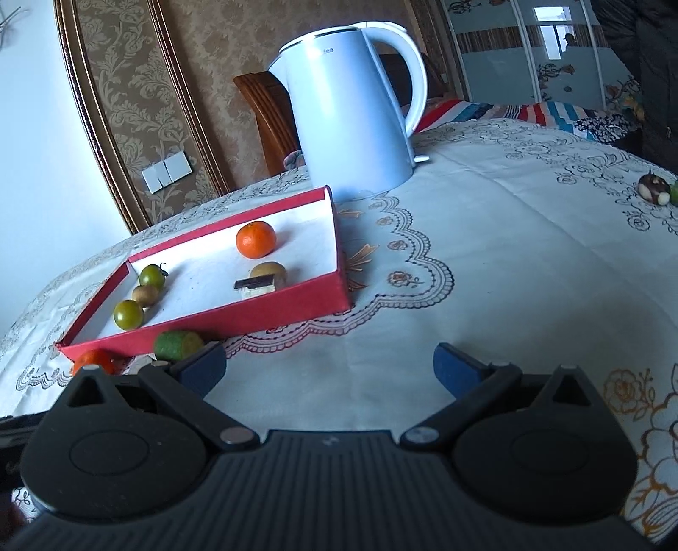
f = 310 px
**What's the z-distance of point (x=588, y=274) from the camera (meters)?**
Roughly 0.170 meters from the viewpoint.

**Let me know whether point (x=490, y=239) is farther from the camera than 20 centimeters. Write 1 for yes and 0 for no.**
1

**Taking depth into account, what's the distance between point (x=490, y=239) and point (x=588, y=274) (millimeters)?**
approx 93 millimeters

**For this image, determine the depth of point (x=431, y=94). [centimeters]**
205.2 centimeters.

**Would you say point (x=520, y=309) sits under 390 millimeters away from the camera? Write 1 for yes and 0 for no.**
1

